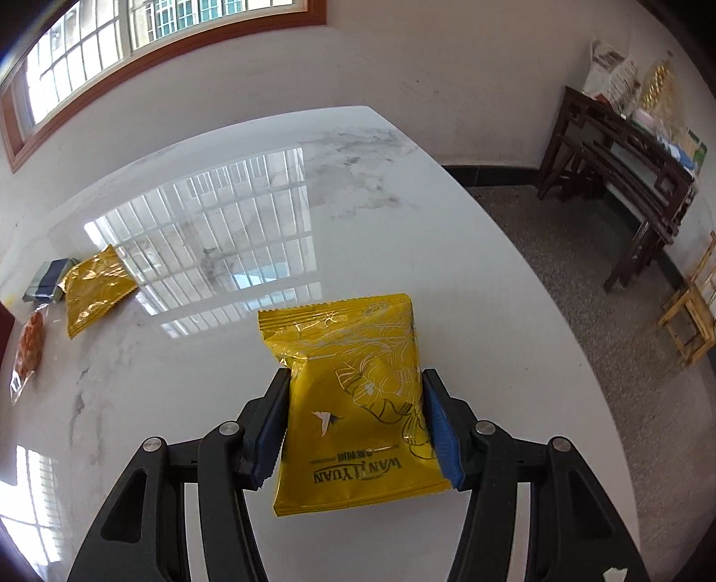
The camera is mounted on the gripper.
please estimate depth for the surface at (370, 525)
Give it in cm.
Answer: 8.6 centimeters
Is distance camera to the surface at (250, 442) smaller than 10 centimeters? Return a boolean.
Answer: True
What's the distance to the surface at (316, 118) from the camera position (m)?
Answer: 0.354 meters
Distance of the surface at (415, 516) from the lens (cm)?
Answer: 8.8 centimeters
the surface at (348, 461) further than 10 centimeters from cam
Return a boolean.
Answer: False
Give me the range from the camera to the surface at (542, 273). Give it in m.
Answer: 1.020 meters
